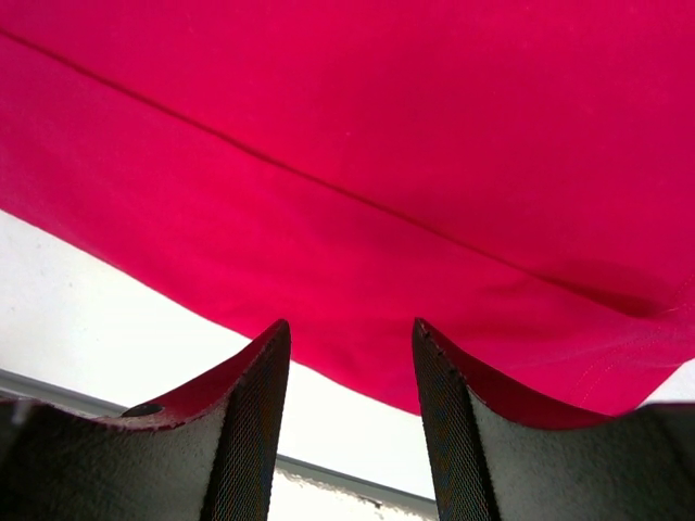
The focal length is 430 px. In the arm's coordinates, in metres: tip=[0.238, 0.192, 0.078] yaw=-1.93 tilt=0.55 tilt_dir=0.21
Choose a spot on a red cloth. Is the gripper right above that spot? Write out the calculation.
Red cloth: at (349, 168)
Where the gripper would land: (396, 250)
Offset right in the picture ≈ -0.024 m
Offset up in the picture ≈ 0.038 m
Picture right, in the arm's axes = (cos(yaw), sin(yaw)) = (cos(-1.93), sin(-1.93)) = (-0.352, -0.936)
Picture up, in the arm's axes = (-sin(yaw), cos(yaw)) = (0.936, -0.352)
Move = offset right × picture right + offset up × picture up = -0.024 × (-0.352, -0.936) + 0.038 × (0.936, -0.352) = (0.044, 0.009) m
Goal = tip + move = (0.238, 0.192) + (0.044, 0.009) = (0.282, 0.201) m
Length of the move = √(0.044² + 0.009²) = 0.045 m
Lined up (within 0.02 m)? 0.045 ≥ 0.02, so no
